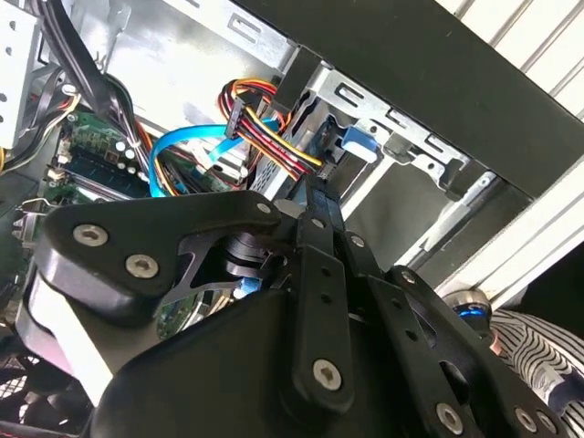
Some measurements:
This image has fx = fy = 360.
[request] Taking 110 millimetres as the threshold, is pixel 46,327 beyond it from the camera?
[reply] no
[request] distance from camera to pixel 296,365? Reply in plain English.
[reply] In camera coordinates, pixel 296,365 has a depth of 6.2 centimetres.
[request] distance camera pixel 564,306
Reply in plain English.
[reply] The distance between the lens and pixel 564,306 is 73.1 centimetres.
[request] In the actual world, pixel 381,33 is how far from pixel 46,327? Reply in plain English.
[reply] A straight line from pixel 381,33 to pixel 46,327 would be 13.1 centimetres long.
